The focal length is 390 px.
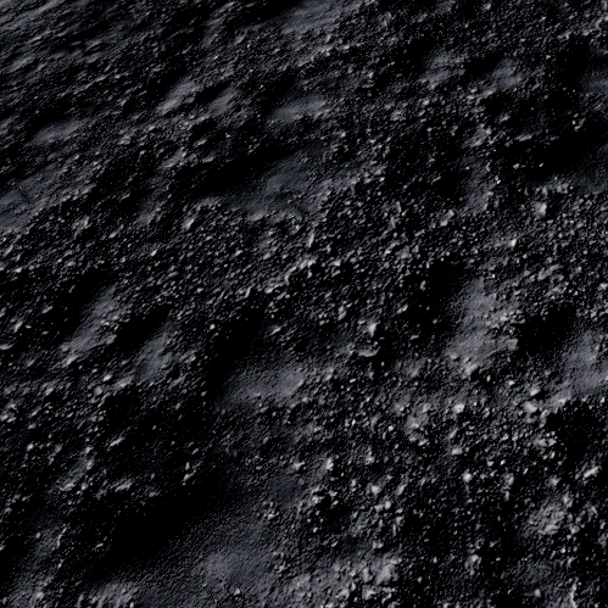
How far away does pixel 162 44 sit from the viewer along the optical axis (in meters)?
7.21

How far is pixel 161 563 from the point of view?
341 cm

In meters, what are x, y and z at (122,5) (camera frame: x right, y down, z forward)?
(-3.91, -6.47, 8.24)

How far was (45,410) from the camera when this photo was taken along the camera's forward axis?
4.20 metres

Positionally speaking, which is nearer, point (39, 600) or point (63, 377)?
point (39, 600)

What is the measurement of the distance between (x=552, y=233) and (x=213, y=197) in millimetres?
4028

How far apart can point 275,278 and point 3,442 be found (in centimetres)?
326

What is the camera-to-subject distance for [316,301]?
4173mm

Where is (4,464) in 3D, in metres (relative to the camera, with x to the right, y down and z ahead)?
(-2.97, 1.59, 4.04)

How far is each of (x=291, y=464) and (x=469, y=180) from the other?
3690 mm

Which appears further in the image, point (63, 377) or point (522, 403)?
point (63, 377)

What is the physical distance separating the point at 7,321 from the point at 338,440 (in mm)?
4206

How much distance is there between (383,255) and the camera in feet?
14.0

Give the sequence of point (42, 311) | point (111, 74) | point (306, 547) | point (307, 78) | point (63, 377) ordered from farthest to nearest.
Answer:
point (111, 74), point (307, 78), point (42, 311), point (63, 377), point (306, 547)

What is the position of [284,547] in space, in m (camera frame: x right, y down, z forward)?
(-0.15, 1.97, 3.27)

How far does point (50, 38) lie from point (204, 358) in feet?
28.1

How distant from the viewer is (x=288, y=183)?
501 cm

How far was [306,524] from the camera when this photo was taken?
331cm

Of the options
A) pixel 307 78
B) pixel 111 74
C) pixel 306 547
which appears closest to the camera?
pixel 306 547

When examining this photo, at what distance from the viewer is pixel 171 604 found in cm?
327

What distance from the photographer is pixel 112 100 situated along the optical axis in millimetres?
6646

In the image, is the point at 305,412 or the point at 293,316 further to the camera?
the point at 293,316

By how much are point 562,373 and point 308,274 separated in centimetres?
258
